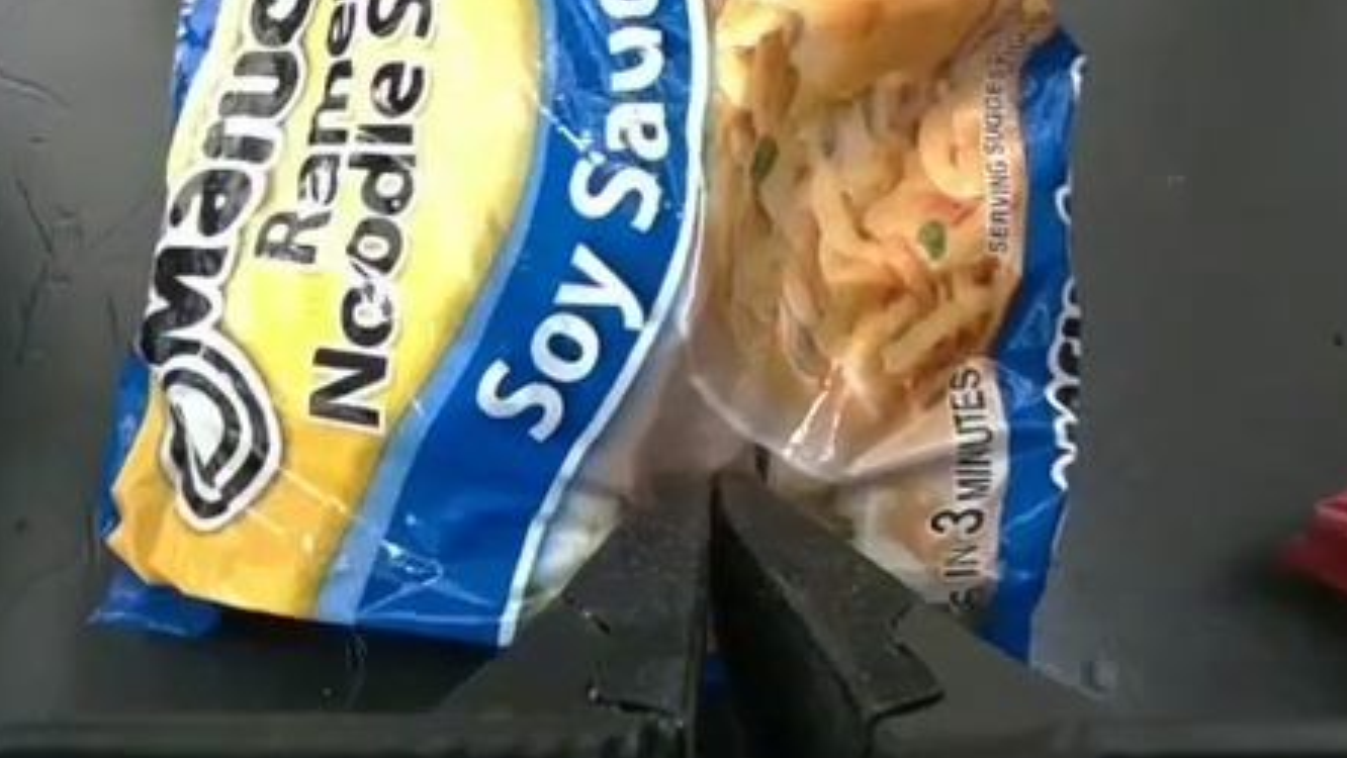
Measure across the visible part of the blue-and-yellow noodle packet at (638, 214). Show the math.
Real size ≈ 9.7 cm
Opposite edges: (165, 209), (1066, 220)
Size in pixels = √((1066 - 165)² + (220 - 209)²) = 901 px
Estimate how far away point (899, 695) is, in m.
0.060
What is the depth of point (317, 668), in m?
0.112
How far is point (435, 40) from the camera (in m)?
0.099
